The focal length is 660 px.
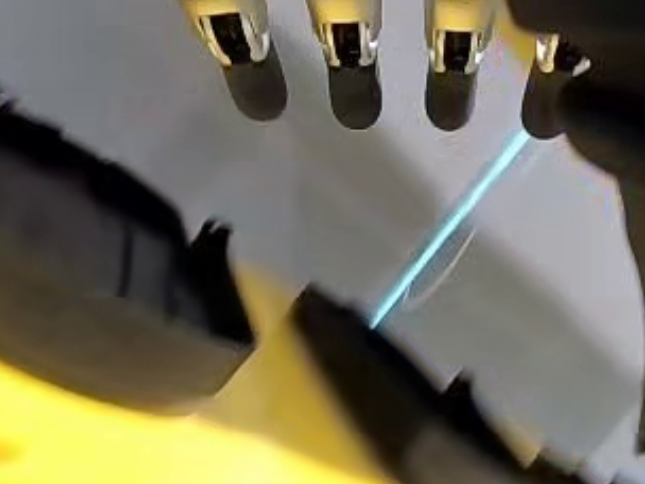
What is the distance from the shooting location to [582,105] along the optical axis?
63 millimetres

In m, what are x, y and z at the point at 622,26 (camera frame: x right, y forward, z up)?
(0.025, 0.055, 0.018)

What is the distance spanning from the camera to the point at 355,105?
20.3cm

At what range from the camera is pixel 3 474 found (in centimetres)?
20.2

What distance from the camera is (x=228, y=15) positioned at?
0.528 feet

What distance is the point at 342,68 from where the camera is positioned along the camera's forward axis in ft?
0.63

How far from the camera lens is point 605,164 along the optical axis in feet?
0.21

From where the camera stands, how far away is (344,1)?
172 millimetres

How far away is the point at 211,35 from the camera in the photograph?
0.17m

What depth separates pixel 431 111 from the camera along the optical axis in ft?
0.67
